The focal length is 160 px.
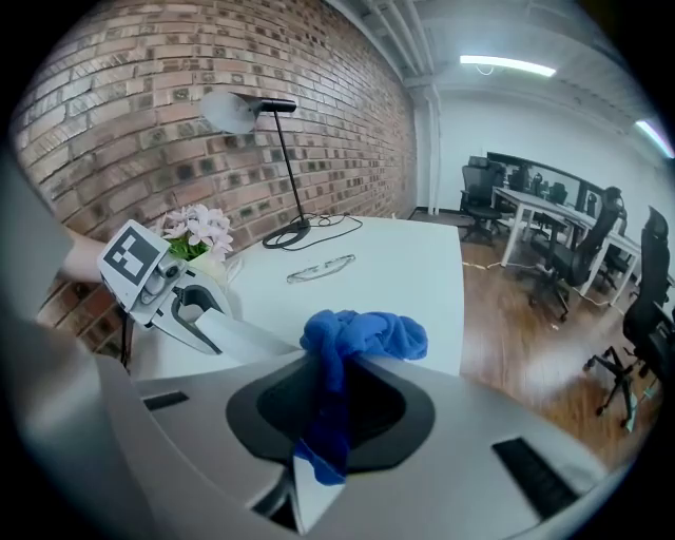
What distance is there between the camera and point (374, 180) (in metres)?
1.25

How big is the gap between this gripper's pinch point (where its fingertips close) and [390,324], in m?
0.05

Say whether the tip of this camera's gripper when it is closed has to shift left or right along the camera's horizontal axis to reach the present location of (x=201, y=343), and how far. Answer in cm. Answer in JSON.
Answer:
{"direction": "left", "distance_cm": 16.9}

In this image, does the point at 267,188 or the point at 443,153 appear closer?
the point at 267,188

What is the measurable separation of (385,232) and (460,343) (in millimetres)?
360

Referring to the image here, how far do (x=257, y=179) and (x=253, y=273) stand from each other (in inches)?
14.01

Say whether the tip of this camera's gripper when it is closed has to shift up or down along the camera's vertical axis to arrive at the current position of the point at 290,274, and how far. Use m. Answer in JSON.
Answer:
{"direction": "up", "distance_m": 0.039}

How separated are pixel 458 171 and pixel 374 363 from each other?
367.6cm

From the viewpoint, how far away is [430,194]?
2.75 m

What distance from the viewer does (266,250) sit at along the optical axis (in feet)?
1.52

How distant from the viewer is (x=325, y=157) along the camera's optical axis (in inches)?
28.36

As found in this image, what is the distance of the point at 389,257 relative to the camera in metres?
0.33

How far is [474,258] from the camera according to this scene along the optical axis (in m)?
1.51

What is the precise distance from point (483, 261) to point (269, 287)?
2181 mm

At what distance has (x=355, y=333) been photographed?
10.1cm

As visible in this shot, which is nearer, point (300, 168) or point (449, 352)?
point (449, 352)

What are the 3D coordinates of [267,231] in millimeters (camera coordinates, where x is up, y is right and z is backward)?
(140, -261, -570)

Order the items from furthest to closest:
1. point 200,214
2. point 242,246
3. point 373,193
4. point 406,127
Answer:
point 406,127 → point 373,193 → point 242,246 → point 200,214

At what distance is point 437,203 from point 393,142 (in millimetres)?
1890

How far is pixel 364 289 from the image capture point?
0.26m

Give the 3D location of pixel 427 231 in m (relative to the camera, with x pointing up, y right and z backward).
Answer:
(0.108, 0.271, -0.426)

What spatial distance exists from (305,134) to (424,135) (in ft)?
10.54

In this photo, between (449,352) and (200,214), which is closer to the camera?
(449,352)

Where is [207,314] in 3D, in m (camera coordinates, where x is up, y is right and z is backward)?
(-0.063, -0.174, -0.175)

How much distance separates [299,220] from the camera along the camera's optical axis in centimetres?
61.2

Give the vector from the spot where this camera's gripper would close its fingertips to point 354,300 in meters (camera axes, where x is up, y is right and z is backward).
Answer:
(0.003, 0.036, -0.136)

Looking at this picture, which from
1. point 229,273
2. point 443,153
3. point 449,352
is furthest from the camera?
point 443,153
